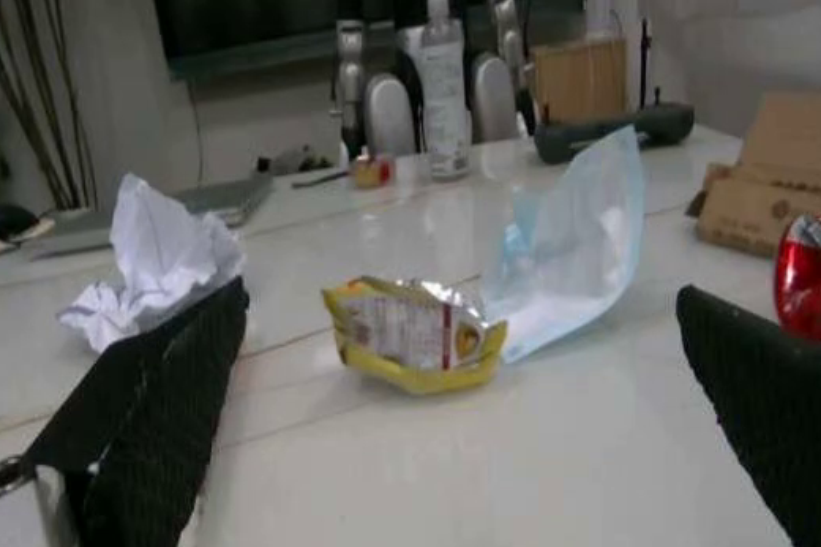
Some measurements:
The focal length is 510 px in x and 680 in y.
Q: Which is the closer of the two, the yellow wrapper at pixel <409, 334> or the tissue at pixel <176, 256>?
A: Should be the yellow wrapper.
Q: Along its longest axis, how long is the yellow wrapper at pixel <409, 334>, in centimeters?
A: 10.0cm.
